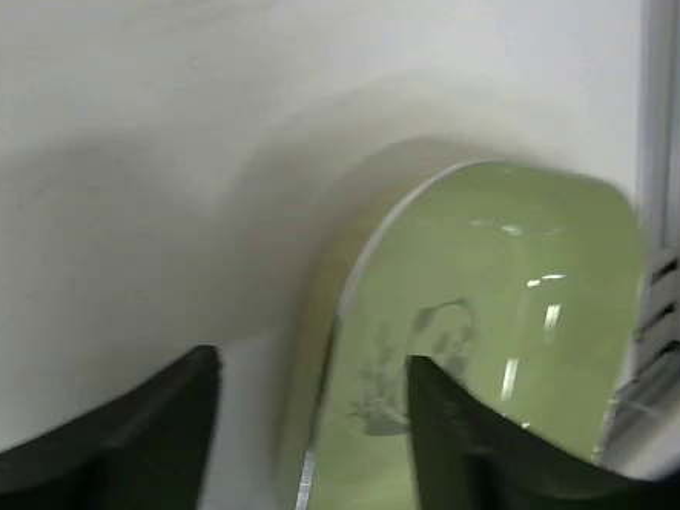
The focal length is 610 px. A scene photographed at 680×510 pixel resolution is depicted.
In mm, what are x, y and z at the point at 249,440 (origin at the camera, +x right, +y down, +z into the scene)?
(-26, 53, 169)

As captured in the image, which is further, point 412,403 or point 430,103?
point 430,103

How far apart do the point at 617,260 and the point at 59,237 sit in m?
0.18

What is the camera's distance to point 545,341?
231 millimetres

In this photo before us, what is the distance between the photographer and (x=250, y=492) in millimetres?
174

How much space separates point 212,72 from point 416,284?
3.52 inches

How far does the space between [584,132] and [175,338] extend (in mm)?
171

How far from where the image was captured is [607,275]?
0.717 ft

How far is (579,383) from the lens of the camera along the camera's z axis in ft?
0.76

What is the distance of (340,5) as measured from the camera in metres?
0.16

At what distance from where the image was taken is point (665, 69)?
261 mm

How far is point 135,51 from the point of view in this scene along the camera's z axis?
0.13m

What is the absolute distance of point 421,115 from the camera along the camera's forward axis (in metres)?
0.18

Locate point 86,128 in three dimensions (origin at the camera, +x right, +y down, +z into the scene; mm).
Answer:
(-53, -26, 127)

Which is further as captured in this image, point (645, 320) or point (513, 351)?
point (645, 320)

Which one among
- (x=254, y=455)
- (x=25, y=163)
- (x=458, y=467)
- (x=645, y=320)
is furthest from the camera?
(x=645, y=320)

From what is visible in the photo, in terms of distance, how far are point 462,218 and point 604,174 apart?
8.8cm

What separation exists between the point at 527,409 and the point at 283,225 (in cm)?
13.4

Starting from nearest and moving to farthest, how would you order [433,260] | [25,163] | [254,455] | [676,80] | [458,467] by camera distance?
[458,467], [25,163], [254,455], [433,260], [676,80]

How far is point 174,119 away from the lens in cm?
13.8

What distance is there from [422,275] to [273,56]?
0.266 feet

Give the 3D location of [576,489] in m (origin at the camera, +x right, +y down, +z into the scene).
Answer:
(0.026, 0.026, 0.064)

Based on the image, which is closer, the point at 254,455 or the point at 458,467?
the point at 458,467
